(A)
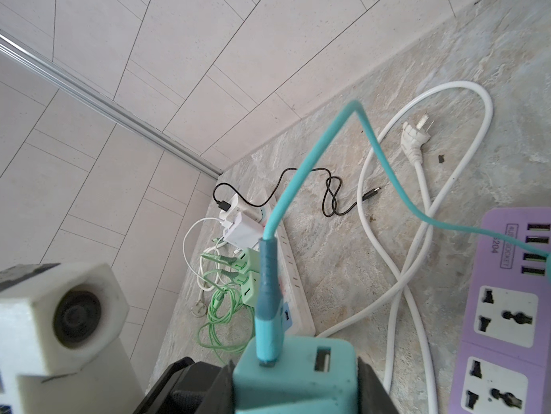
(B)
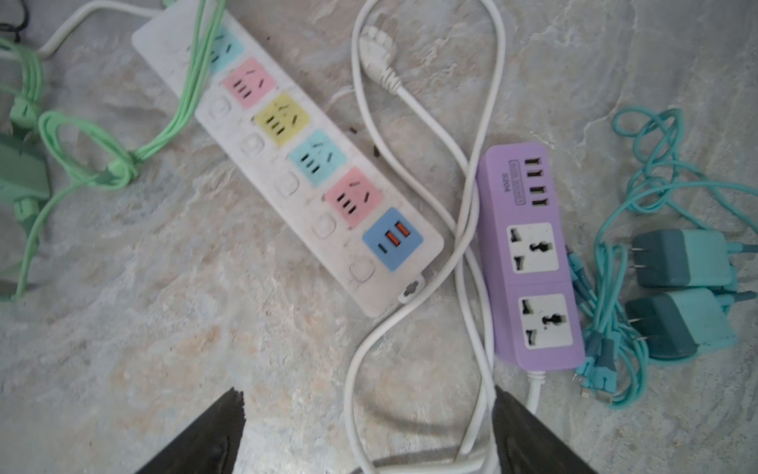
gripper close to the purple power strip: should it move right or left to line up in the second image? Right
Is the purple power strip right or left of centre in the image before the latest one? Right
